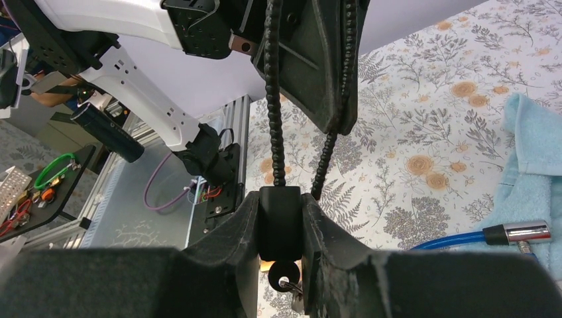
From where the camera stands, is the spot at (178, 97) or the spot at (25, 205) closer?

Going with the spot at (178, 97).

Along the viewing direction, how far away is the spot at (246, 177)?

Its depth is about 63.5 cm.

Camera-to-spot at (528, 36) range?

About 52.8 cm from the camera.

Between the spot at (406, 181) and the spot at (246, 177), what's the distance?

Just about 33.1 cm.

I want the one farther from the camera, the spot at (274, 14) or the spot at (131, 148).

The spot at (131, 148) is the farther one.

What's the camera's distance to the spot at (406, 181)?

Roughly 45.9 cm from the viewpoint.

